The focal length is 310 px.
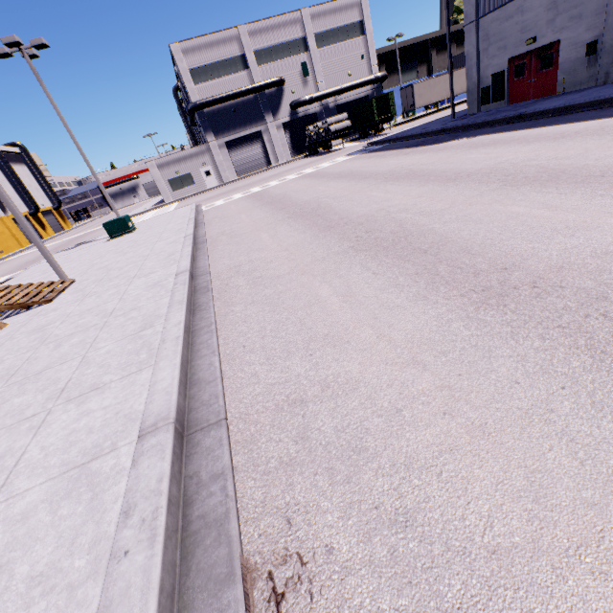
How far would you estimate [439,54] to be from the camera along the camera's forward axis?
5291 cm

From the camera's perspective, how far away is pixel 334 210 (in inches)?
369

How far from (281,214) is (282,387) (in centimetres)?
926

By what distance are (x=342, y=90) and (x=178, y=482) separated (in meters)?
48.1

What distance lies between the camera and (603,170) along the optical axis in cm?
577

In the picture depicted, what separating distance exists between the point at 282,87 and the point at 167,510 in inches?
1858

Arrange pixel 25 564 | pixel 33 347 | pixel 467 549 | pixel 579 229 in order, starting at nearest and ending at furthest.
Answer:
pixel 467 549, pixel 25 564, pixel 579 229, pixel 33 347

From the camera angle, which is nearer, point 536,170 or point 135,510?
point 135,510

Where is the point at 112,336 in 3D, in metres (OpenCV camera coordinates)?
(-3.18, 0.49, 5.03)

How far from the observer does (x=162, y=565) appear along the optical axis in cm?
178

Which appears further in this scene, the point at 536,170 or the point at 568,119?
the point at 568,119

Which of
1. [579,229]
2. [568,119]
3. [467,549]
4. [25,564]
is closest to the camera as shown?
[467,549]

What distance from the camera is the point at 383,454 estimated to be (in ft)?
7.33

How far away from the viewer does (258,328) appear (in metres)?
4.41

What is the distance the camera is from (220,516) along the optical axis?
6.93 feet

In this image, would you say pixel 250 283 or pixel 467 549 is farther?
pixel 250 283

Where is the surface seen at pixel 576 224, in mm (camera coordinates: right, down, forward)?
(3787, -1150, 4305)

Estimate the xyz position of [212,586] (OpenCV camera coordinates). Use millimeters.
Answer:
(-546, 1622, 1774)

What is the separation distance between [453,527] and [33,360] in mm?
6408

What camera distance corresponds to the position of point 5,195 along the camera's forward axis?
30.7 feet

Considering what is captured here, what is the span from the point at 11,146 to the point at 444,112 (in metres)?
74.9

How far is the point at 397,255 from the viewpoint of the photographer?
17.0ft

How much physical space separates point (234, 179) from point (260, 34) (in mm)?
16754
